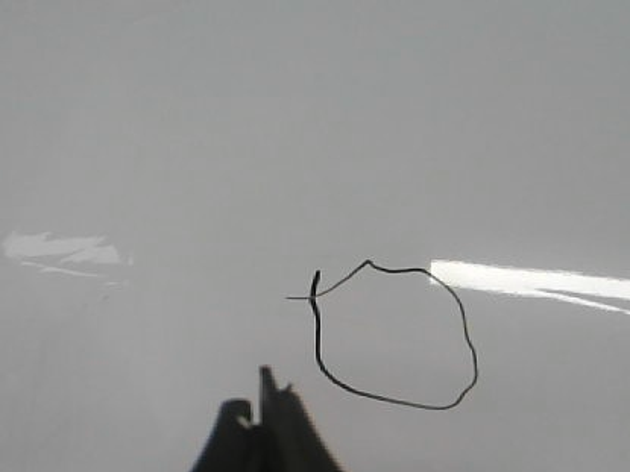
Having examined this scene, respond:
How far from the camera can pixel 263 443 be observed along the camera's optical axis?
96 millimetres

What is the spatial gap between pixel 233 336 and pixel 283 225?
0.227 feet

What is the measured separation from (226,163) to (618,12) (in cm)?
22.1

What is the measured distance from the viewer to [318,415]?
404mm

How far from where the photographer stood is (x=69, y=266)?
449 mm

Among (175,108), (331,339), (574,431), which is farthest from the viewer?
(175,108)

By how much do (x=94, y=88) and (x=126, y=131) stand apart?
0.122 feet

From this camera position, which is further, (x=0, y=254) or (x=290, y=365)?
(x=0, y=254)

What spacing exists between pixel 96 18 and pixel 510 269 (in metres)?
0.295

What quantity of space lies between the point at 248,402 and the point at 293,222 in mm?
104

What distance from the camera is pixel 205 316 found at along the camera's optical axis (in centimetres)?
42.6

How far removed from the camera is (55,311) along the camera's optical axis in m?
0.447

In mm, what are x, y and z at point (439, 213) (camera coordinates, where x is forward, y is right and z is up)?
(407, 66, 12)

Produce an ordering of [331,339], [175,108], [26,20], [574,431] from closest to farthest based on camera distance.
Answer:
[574,431], [331,339], [175,108], [26,20]

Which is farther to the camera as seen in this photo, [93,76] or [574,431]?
[93,76]

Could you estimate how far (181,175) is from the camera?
44.2 centimetres

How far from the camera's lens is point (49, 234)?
455 millimetres

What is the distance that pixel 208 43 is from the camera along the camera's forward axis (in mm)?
451

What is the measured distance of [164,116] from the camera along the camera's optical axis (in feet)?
1.477

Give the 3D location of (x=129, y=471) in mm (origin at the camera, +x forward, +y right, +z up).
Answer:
(423, -107, -136)

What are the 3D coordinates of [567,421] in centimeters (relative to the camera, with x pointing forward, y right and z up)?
(37.8, 12.2, -9.0)

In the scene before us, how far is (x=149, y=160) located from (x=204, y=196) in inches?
1.71
